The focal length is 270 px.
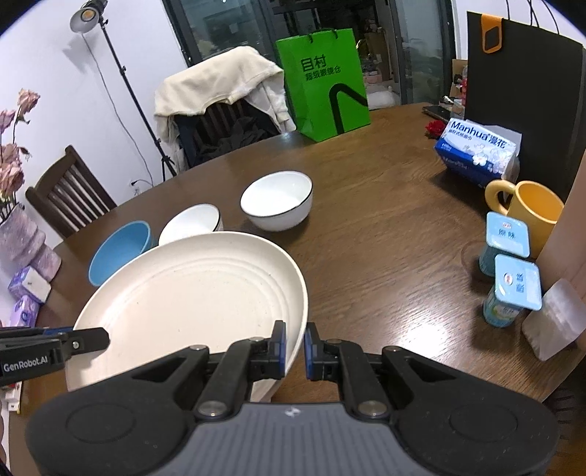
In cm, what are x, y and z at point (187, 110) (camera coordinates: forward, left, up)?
(108.8, 51.3, 74.5)

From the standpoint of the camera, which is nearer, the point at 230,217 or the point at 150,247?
the point at 150,247

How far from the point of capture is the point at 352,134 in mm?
616

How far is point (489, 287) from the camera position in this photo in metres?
0.29

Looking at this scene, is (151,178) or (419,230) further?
(151,178)

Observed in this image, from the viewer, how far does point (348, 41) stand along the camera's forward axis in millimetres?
468

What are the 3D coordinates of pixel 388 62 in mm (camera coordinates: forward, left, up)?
(2791, -1288, 2758)

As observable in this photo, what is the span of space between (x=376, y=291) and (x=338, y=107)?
48.0 centimetres

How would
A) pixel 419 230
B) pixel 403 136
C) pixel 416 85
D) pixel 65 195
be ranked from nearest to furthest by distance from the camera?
1. pixel 419 230
2. pixel 403 136
3. pixel 65 195
4. pixel 416 85

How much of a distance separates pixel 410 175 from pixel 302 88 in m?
0.31

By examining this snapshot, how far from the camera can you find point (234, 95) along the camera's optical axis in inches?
44.34

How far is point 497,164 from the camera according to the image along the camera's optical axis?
30.9 centimetres

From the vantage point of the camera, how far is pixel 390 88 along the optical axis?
8.580 ft

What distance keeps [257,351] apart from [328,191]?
42.6 centimetres

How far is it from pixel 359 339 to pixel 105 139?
5.585 ft

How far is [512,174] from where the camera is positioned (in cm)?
32.2

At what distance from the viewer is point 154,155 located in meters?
1.53

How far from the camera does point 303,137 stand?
655 millimetres

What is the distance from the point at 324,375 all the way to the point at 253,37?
2.16m

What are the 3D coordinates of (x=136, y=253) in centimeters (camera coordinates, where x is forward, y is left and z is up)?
(47.2, 30.8, 2.1)

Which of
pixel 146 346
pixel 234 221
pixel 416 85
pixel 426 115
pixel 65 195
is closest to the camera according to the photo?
pixel 146 346

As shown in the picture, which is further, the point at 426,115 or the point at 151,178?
the point at 151,178

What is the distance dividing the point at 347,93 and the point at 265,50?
4.965 feet
